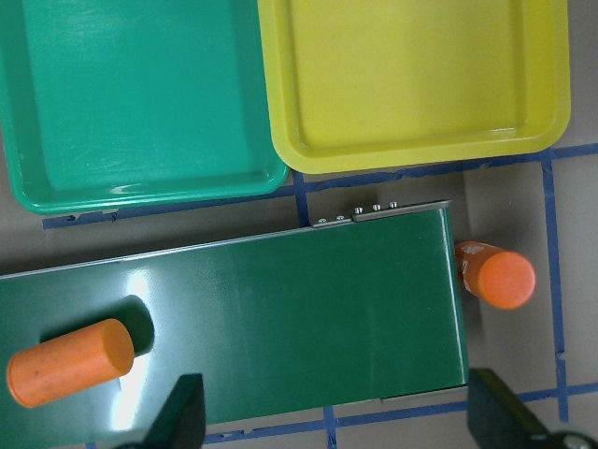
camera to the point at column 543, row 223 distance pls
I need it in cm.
41.8 centimetres
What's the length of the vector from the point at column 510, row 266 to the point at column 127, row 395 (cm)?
32.9 centimetres
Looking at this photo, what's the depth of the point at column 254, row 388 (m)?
0.360 metres
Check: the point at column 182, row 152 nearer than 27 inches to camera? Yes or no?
yes
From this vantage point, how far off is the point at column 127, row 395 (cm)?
36.2 centimetres
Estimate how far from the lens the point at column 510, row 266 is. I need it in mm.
341 millimetres
